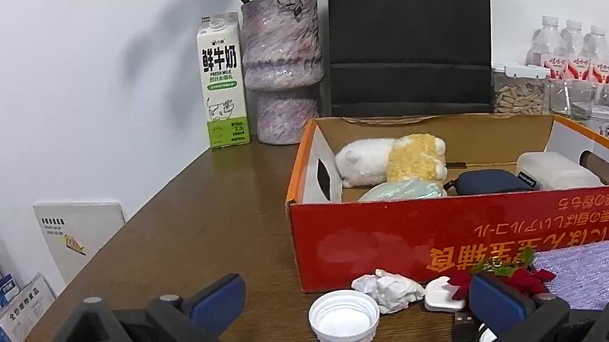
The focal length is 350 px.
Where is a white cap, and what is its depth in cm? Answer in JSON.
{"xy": [343, 320], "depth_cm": 19.9}
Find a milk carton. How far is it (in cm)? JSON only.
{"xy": [223, 85], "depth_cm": 55.1}
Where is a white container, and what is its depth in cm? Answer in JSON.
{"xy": [556, 170], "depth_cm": 32.1}
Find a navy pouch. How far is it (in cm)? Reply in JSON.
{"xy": [491, 183], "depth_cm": 32.9}
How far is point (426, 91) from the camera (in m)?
0.535
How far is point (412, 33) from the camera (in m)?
0.503
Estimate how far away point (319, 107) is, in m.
0.604
